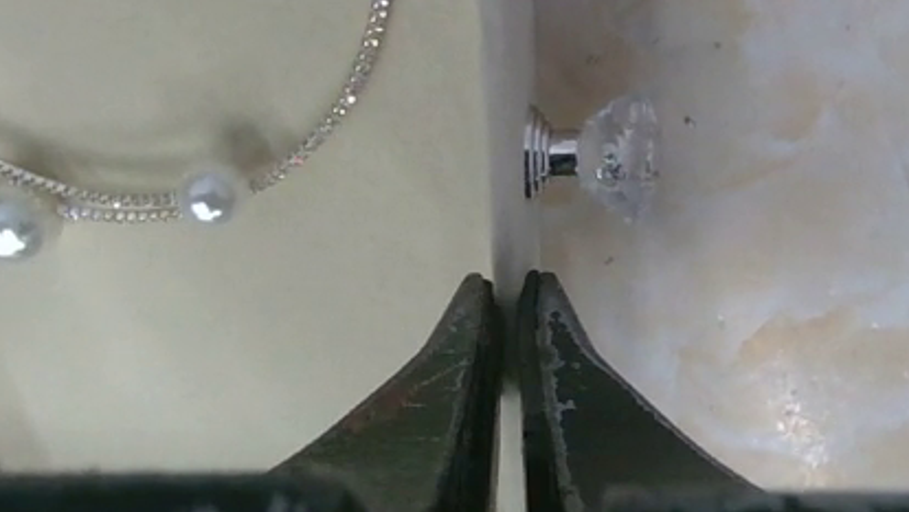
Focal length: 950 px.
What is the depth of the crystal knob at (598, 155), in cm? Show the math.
True size ≈ 2.1 cm
Endpoints: (525, 151), (654, 159)
Size in pixels = sqrt((654 - 525)^2 + (159 - 151)^2) = 129 px
Depth = focal length * true size / size in pixels = 950 * 2.1 / 129 = 15.5 cm
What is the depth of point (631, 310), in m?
0.168
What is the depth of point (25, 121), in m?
0.167
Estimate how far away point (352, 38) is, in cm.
14.7
